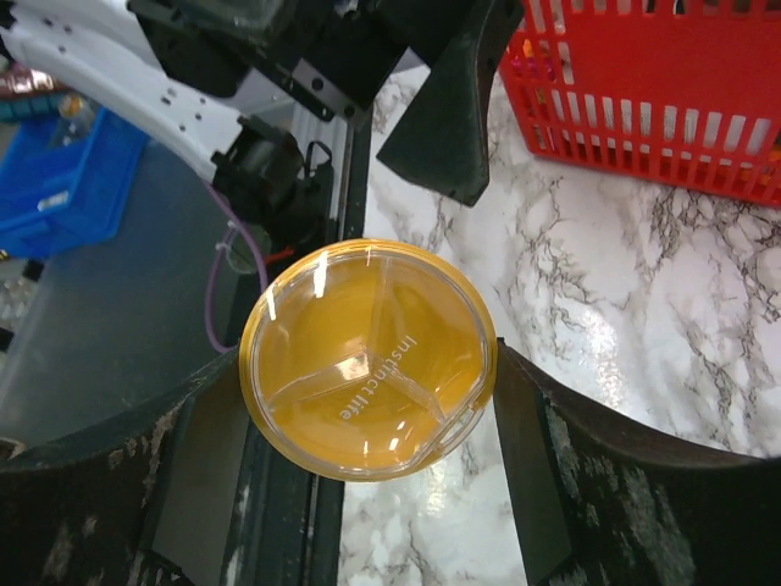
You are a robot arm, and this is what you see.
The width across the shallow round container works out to 2.8 inches.
